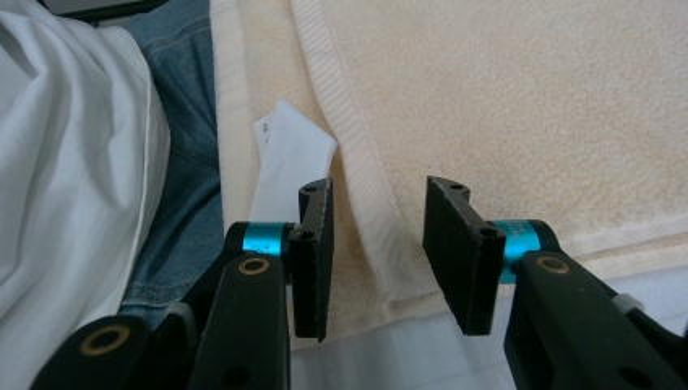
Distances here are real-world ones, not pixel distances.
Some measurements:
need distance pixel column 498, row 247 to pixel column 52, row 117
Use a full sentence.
Pixel column 498, row 247 and pixel column 52, row 117 sit about 236 mm from each other.

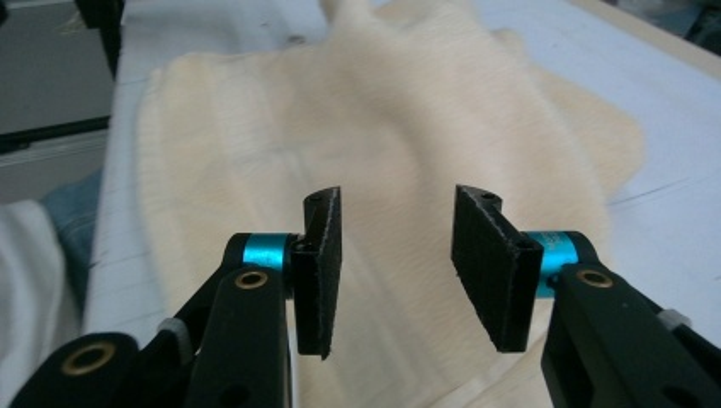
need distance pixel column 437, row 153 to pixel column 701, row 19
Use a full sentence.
Pixel column 437, row 153 and pixel column 701, row 19 sit about 1608 mm from each other.

